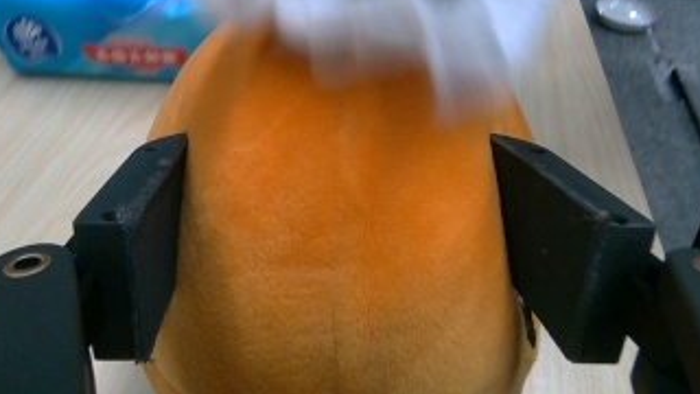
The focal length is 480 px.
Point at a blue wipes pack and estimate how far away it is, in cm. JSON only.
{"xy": [88, 7], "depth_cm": 24.9}
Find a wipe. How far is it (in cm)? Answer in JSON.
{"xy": [440, 20], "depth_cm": 8.5}
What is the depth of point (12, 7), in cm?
25.8
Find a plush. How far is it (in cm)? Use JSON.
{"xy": [344, 296], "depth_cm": 7.3}
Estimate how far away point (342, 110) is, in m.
0.083
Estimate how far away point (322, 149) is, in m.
0.081
